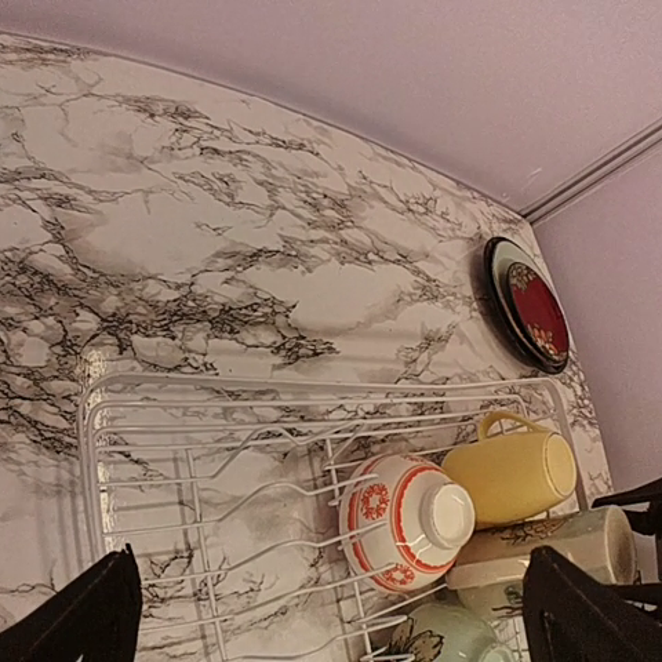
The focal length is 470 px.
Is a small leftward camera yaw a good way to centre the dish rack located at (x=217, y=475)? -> yes
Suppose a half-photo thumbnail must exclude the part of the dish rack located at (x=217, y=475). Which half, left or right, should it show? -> right
